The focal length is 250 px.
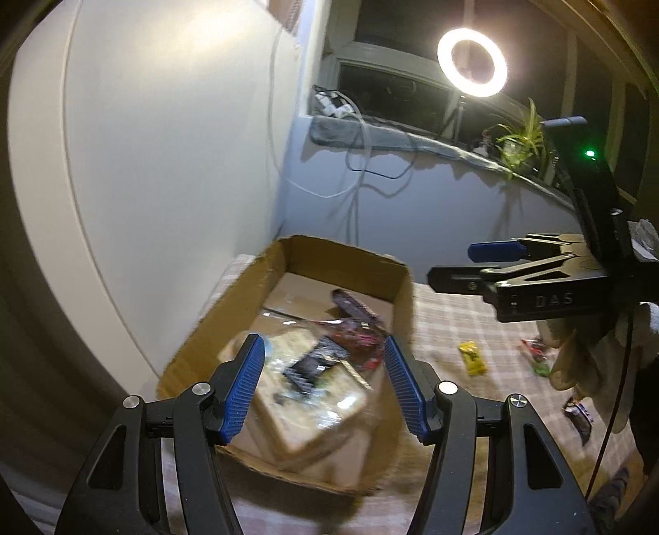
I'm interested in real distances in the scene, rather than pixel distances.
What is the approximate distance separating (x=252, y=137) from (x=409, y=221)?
0.532 meters

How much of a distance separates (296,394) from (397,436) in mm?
81

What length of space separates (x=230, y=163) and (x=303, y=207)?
44.8 centimetres

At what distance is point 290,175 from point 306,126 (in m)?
0.151

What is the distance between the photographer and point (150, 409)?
60mm

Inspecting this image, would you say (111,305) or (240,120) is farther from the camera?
(240,120)

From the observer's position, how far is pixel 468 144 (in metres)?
1.152

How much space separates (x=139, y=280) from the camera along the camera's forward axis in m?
0.165

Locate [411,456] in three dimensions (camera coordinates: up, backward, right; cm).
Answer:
(-16.2, -17.0, 7.6)

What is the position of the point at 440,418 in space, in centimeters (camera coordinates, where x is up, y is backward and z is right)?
(-4.5, -6.3, 3.6)

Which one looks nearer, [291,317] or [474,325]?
[291,317]

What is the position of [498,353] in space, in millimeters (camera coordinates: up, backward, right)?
(-112, -277, 241)

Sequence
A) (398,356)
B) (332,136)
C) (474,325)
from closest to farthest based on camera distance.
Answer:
(398,356) < (474,325) < (332,136)

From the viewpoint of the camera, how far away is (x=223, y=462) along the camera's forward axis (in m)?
0.147

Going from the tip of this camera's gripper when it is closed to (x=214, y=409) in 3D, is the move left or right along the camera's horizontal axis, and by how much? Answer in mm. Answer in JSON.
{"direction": "left", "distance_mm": 34}

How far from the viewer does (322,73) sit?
1006 mm

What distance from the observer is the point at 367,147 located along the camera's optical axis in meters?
0.612

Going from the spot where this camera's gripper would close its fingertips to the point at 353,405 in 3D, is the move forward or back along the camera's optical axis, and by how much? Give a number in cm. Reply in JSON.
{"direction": "forward", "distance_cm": 4.5}

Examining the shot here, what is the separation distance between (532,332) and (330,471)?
386 mm

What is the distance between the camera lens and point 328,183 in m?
0.689

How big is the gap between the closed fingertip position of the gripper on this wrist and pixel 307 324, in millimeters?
129

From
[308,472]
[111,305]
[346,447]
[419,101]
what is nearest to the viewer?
[111,305]

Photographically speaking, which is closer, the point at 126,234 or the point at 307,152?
the point at 126,234

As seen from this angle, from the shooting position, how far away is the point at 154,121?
0.133m

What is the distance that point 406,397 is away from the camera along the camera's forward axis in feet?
0.253

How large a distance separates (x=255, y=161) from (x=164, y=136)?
25.1cm

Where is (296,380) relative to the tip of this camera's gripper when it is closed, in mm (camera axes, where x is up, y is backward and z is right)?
(-46, -48, -21)
